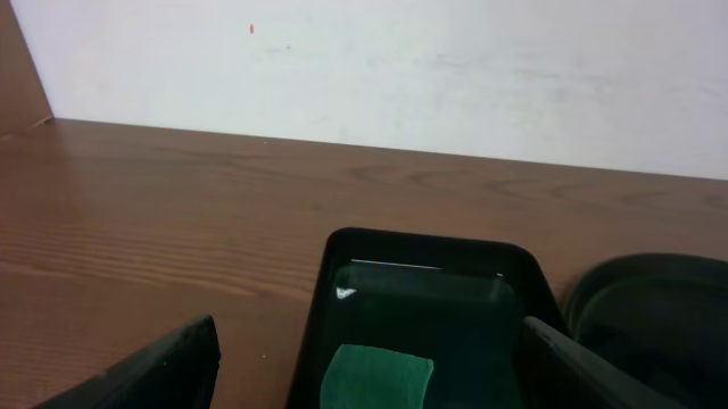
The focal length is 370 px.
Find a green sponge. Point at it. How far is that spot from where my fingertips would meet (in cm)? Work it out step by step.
Where the fingertips would meet: pixel (362, 335), depth ≈ 9.5 cm
Green sponge: pixel (375, 381), depth ≈ 22.7 cm
Forward = object depth − fingertip depth = 22.7 − 9.5 = 13.2 cm
Right of the fingertips ≈ 0.7 cm
Down from the fingertips ≈ 7.5 cm
Distance = √(forward² + right² + down²) = √(13.2² + 0.7² + 7.5²) = 15.2 cm
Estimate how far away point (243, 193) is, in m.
0.463
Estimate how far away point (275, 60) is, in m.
0.557
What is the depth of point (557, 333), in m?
0.080
